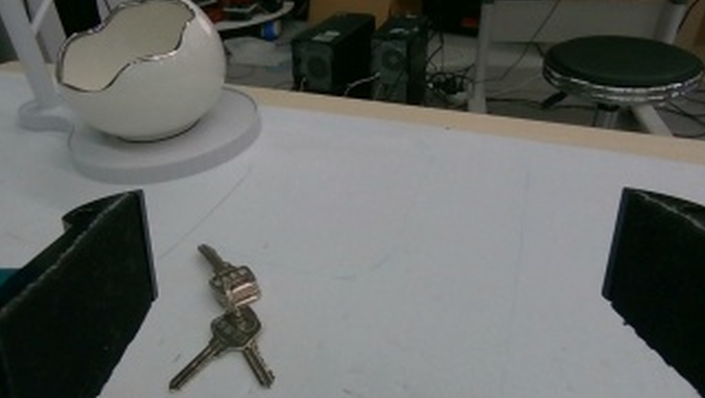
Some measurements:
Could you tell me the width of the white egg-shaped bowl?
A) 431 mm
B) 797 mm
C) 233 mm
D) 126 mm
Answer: D) 126 mm
